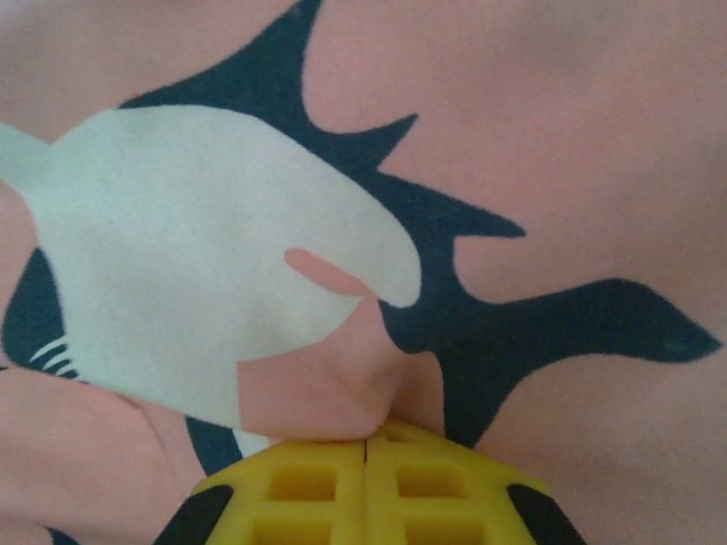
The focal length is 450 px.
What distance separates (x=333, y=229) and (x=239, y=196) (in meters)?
0.018

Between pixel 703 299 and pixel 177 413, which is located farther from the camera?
pixel 177 413

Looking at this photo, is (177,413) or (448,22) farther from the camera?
(177,413)

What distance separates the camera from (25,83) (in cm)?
8.4

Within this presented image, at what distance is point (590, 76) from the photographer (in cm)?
6.5

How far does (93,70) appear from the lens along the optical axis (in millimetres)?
83

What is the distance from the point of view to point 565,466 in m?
0.082

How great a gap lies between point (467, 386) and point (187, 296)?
55 millimetres

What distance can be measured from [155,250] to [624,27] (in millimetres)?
85

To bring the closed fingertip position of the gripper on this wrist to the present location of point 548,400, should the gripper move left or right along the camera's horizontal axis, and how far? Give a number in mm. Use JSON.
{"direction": "right", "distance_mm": 32}

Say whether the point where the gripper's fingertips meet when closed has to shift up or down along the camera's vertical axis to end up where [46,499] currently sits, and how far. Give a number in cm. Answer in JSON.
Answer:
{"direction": "down", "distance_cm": 2.0}

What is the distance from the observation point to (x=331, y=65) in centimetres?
7.3

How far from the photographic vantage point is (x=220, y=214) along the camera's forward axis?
81mm

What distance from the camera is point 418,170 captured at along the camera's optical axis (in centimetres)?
7.4

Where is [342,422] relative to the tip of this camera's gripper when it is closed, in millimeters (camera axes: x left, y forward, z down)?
(5, -16, -8)

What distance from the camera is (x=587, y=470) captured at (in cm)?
8.1

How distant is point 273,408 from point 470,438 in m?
0.038

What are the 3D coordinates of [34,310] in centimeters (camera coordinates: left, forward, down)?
(7.0, 9.2, 0.9)

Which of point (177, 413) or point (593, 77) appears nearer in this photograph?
point (593, 77)

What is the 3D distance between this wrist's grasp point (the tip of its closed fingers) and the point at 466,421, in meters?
0.022

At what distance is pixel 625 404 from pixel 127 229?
0.313ft

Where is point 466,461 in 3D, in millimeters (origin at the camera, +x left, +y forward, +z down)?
(-15, 70, 30)

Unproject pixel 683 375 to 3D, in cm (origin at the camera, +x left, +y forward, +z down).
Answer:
(-5.2, 7.3, 1.8)

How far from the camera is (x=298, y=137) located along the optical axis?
78 mm

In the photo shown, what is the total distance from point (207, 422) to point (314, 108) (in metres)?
0.065
